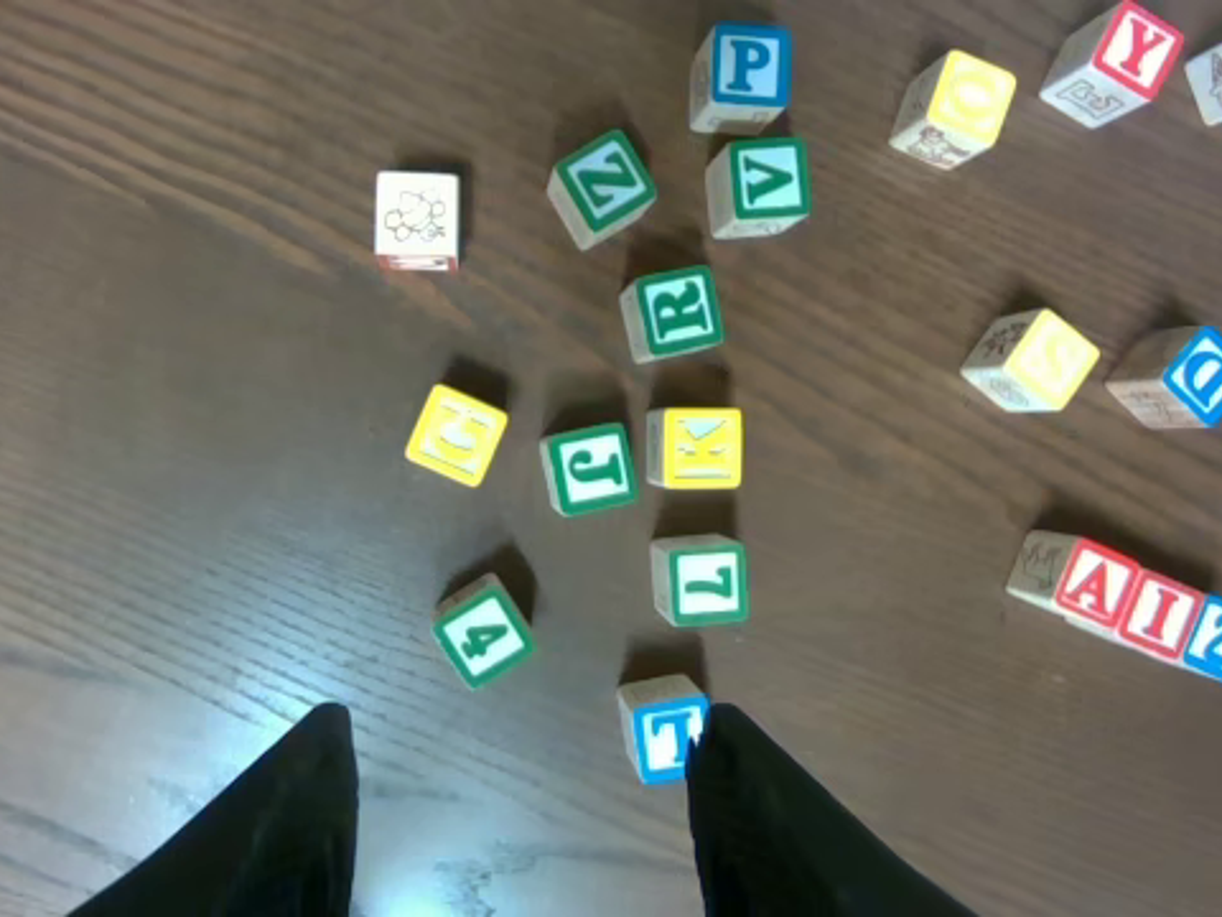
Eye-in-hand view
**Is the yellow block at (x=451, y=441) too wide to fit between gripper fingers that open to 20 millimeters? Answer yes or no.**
yes

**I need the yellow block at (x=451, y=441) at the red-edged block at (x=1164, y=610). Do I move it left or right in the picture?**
right

